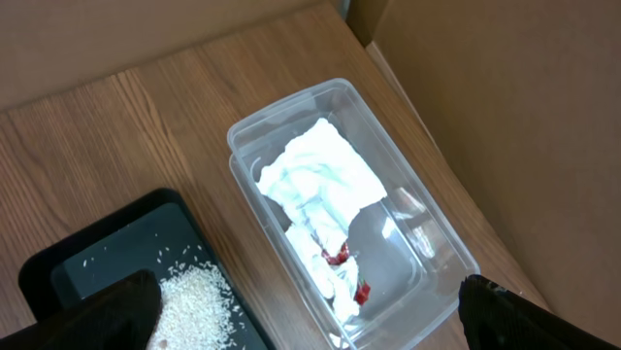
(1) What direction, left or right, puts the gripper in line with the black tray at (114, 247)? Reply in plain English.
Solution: For alignment with the black tray, the direction of travel is left.
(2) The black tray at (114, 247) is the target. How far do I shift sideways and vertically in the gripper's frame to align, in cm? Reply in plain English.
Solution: To center the black tray at (114, 247) on the tool axis, the gripper moves 25.0 cm left and 18.2 cm down.
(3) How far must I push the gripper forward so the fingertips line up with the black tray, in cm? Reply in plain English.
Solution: Counting only the direction the gripper points, the black tray is ahead of the jaw tips by 24.4 cm.
